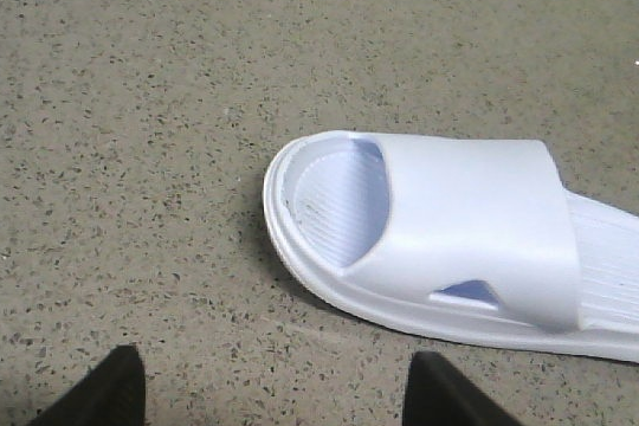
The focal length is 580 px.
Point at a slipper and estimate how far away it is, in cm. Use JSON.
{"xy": [454, 240], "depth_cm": 23.1}
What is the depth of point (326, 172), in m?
0.26
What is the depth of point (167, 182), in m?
0.26
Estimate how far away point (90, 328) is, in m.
0.21
